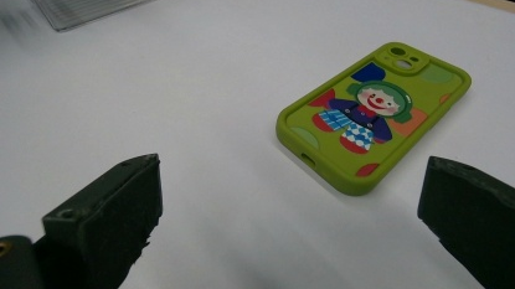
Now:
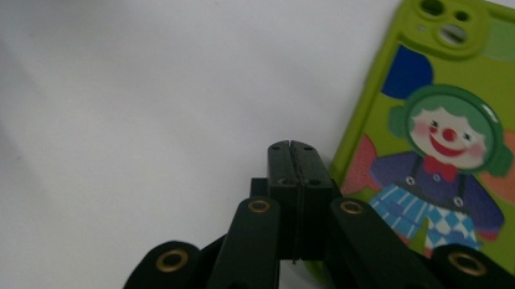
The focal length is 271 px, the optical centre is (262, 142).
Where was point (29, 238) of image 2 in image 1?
[141, 150]
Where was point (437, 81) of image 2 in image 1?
[385, 80]
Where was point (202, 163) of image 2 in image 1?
[250, 116]
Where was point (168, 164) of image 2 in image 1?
[229, 116]
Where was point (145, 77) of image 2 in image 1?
[214, 77]
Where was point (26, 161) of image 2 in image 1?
[139, 114]
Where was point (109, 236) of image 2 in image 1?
[193, 150]
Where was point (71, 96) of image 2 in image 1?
[167, 85]
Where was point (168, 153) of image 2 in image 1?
[229, 111]
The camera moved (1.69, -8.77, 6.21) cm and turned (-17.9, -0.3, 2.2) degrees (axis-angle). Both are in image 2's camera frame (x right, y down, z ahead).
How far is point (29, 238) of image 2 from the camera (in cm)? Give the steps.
Same point in image 1: (141, 150)
Lens distortion: small
Without the rotation = (141, 150) rotated by (17.9, 0.3, -2.2) degrees = (137, 68)
Shift in y = 68 − 238 = -170 px
Pixels from centre = 68 − 142 = -74 px
Depth = (focal length × move down − pixels from centre × move ahead) / shift = (271 × (-8.77) − (-74) × 6.21) / (-170) = (-2376.67 − (-459.54)) / (-170) = -1917.13 / (-170) = 11.3 cm
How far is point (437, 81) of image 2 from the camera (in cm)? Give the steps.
Same point in image 1: (385, 80)
Lens distortion: small
Without the rotation = (385, 80) rotated by (17.9, 0.3, -2.2) degrees = (399, -26)
Shift in y = -26 − 81 = -107 px
Pixels from centre = -26 − 142 = -168 px
Depth = (focal length × move down − pixels from centre × move ahead) / shift = (271 × (-8.77) − (-168) × 6.21) / (-107) = (-2376.67 − (-1043.28)) / (-107) = -1333.39 / (-107) = 12.5 cm
